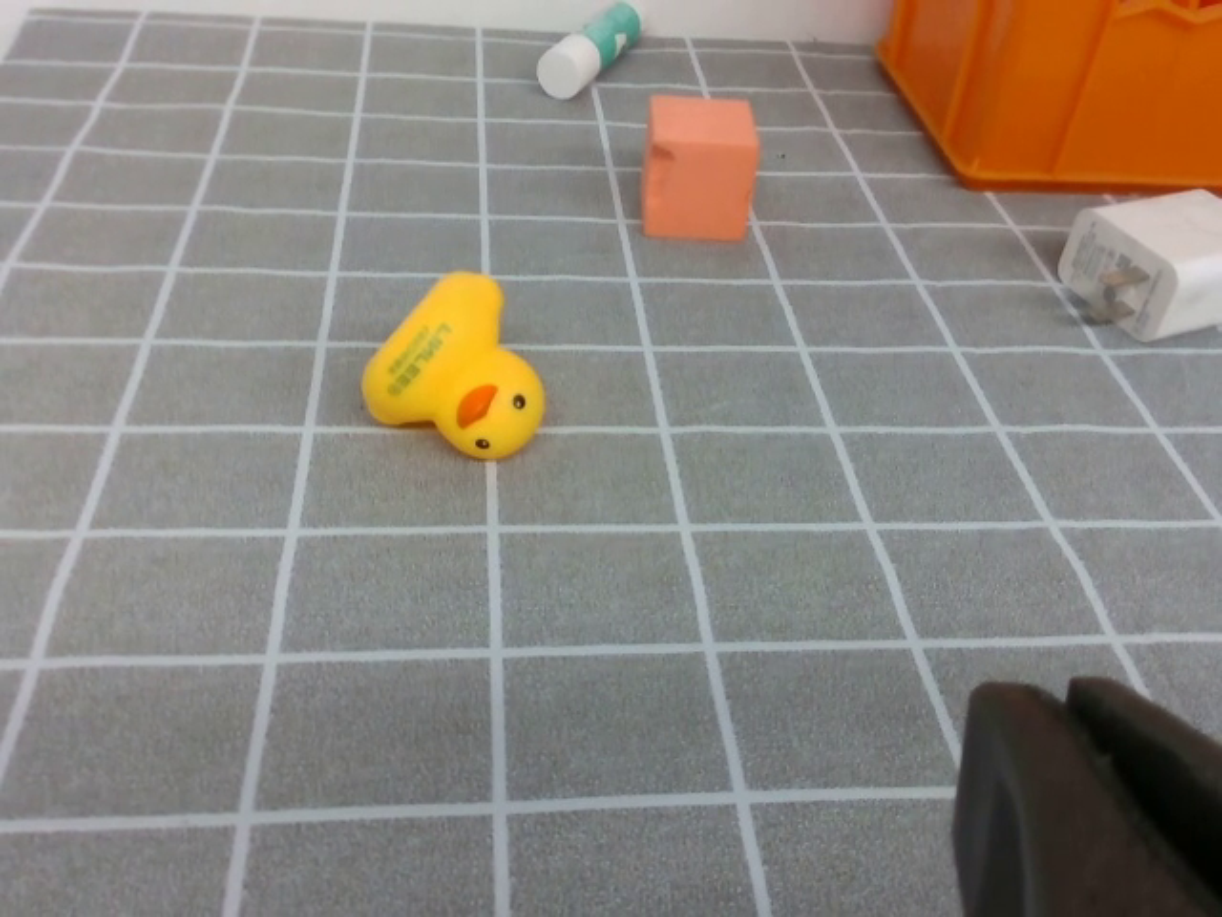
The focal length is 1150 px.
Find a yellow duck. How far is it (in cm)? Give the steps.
Location: (443, 373)
Endpoints: (403, 323), (532, 434)
Apparent size = √((532 - 403)² + (434 - 323)²) = 170 px
Physical size ≈ 4.3 cm
Depth = focal length × physical size / apparent size = 1150 × 4.3 / 170 = 29.1 cm
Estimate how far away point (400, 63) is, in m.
0.518
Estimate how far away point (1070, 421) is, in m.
0.350
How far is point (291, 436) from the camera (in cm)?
31.6
